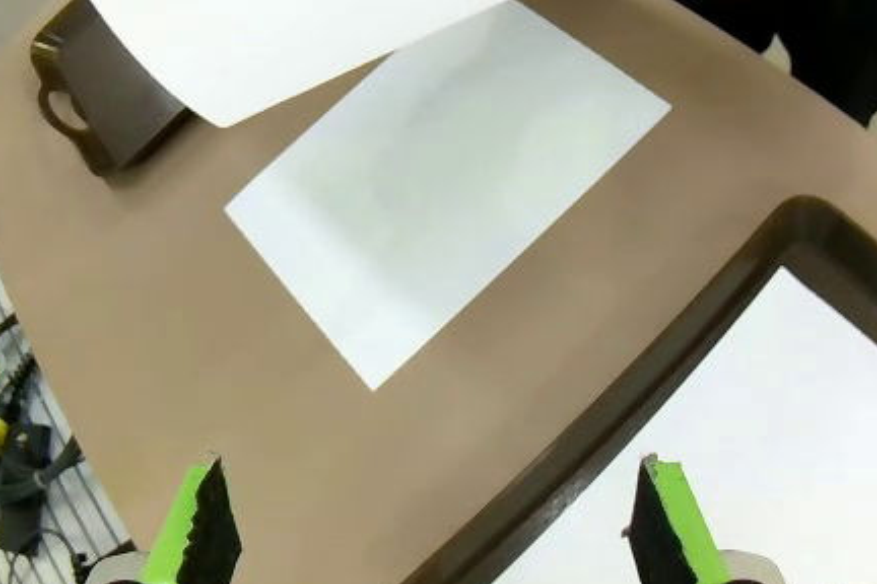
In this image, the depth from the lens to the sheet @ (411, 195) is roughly 0.540 m.
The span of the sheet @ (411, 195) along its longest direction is 0.292 m.
